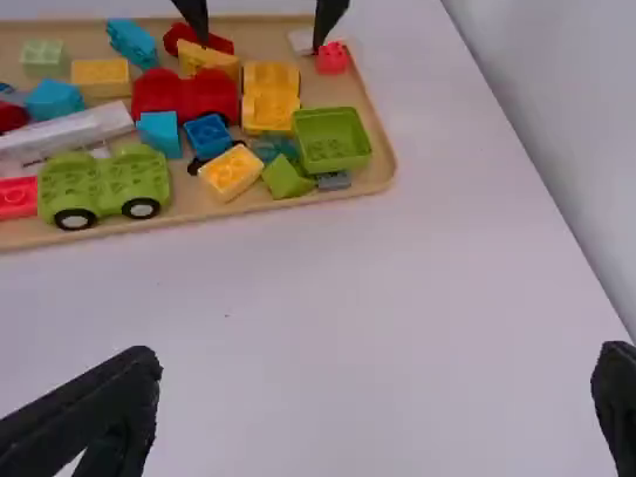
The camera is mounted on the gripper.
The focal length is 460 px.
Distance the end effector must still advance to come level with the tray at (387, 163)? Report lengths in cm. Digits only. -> 37.3
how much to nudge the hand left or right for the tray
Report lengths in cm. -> right 0.9
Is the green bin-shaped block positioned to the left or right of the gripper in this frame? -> left
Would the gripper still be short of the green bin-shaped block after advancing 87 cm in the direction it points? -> no
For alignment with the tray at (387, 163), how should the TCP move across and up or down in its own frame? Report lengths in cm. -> right 0.9 and down 9.9
